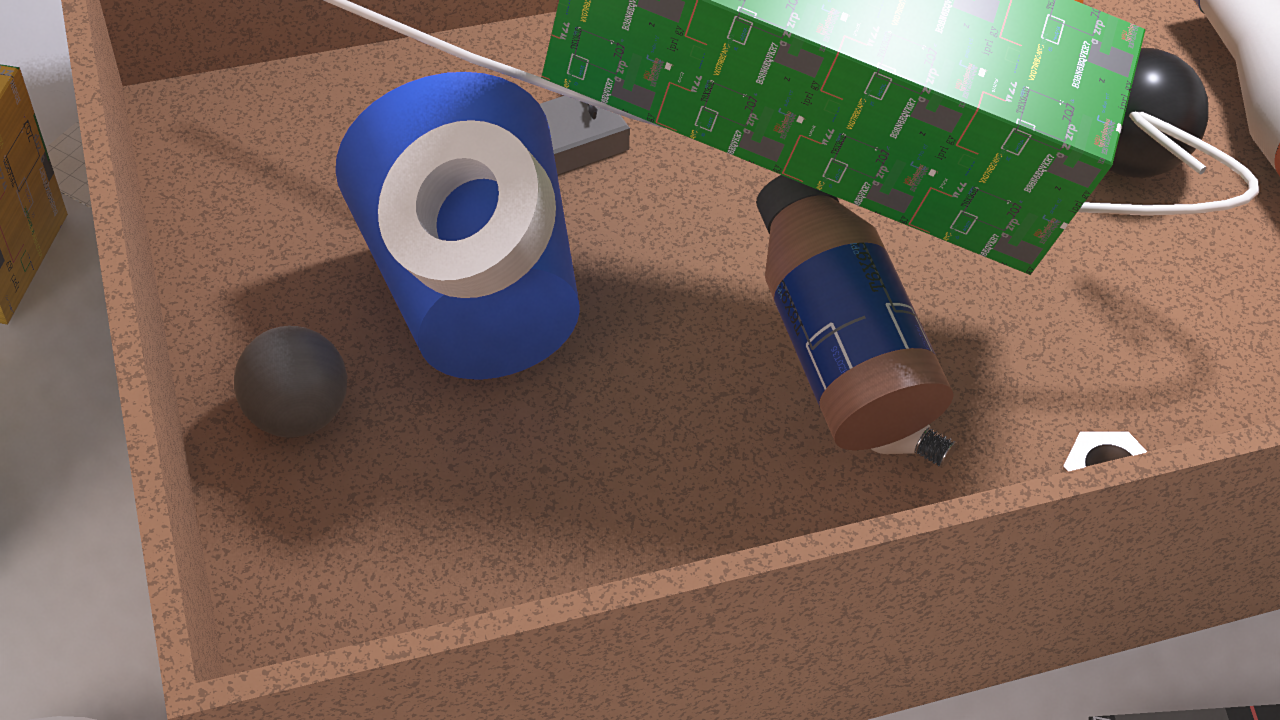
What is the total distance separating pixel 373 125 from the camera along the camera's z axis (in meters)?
0.679

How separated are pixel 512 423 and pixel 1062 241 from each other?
0.256 m

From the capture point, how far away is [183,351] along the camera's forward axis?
2.313 ft

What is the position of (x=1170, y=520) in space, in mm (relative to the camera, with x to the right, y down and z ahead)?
(171, 52, 564)

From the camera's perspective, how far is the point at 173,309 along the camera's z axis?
718 millimetres

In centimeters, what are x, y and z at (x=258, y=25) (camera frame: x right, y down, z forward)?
(-17.4, -15.3, 79.7)

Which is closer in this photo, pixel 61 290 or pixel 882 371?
pixel 882 371

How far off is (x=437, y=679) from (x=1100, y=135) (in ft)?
0.948

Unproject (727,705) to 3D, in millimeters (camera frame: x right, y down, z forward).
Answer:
(29, 113, 573)

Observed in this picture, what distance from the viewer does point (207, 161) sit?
0.772 meters

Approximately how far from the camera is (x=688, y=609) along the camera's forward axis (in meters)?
0.515

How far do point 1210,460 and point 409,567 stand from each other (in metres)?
0.285

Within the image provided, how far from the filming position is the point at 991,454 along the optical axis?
68.5 cm

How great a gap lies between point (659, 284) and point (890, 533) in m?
0.239

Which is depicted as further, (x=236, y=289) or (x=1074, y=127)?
(x=236, y=289)

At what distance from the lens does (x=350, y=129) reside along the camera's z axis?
688 millimetres

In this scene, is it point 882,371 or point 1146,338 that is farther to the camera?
point 1146,338

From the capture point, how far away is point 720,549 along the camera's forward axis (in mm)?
654

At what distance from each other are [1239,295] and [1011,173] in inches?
7.26

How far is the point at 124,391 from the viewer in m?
0.545

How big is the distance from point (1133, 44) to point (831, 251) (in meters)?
0.129
